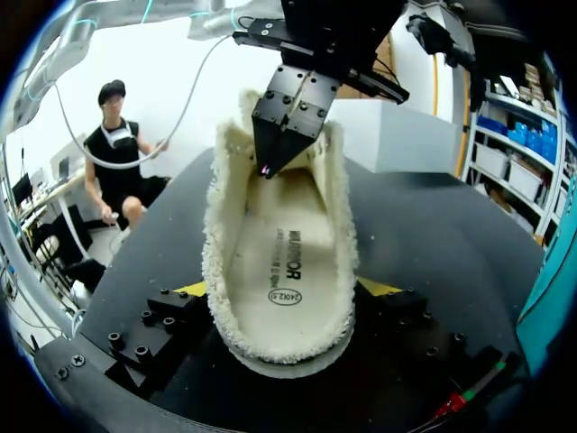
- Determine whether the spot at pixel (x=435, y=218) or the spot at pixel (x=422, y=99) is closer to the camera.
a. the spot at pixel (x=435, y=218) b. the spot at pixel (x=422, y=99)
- a. the spot at pixel (x=435, y=218)
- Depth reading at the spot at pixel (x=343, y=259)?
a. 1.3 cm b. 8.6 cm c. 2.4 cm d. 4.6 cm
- b. 8.6 cm
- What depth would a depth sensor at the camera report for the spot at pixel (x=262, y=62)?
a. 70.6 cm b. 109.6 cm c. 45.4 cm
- b. 109.6 cm
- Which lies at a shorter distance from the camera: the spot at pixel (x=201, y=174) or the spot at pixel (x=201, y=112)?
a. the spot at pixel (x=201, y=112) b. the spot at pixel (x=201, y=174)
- b. the spot at pixel (x=201, y=174)
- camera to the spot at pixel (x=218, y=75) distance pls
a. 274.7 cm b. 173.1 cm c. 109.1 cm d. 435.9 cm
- c. 109.1 cm
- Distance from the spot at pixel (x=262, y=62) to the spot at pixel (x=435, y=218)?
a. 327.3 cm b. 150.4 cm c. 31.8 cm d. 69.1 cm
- b. 150.4 cm
